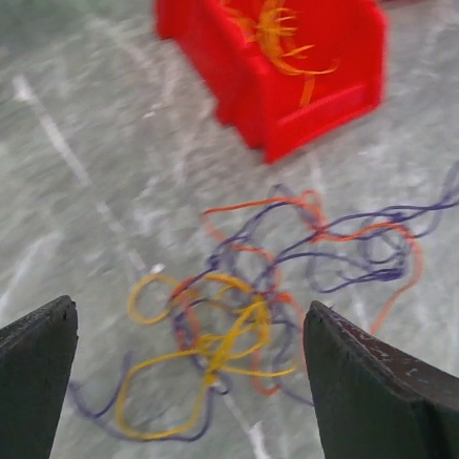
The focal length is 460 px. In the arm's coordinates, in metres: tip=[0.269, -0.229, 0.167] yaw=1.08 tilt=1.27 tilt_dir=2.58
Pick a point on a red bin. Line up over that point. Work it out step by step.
Red bin: at (341, 25)
Spot straight below the gripper: (144, 368)
Offset right in the image ≈ 0.128 m
Offset up in the image ≈ 0.252 m
Image right, in the arm's axes = (cos(yaw), sin(yaw)) = (cos(1.08), sin(1.08)) = (0.471, 0.882)
Image up, in the arm's axes = (-sin(yaw), cos(yaw)) = (-0.882, 0.471)
Move = offset right * image right + offset up * image up = 0.128 * (0.471, 0.882) + 0.252 * (-0.882, 0.471) = (-0.162, 0.232) m
Goal = tip + move = (0.269, -0.229) + (-0.162, 0.232) = (0.107, 0.003) m
Distance to move = sqrt((-0.162)^2 + 0.232^2) = 0.283 m
Lined up before the move (within 0.02 m)? 0.283 >= 0.02, so no
